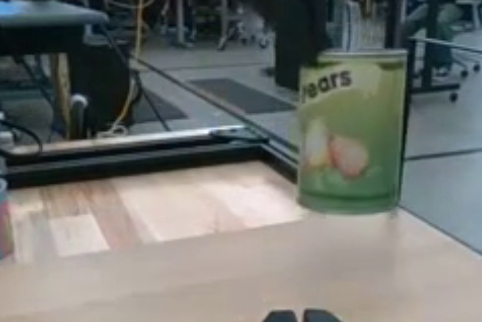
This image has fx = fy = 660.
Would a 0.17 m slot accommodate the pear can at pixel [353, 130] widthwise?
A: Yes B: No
A: Yes
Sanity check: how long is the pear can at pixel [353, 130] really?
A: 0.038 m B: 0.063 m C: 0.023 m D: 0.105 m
D: 0.105 m
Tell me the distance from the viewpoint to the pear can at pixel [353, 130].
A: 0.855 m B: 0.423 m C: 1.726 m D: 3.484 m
B: 0.423 m
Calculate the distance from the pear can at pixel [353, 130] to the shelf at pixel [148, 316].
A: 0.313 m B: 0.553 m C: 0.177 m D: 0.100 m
C: 0.177 m
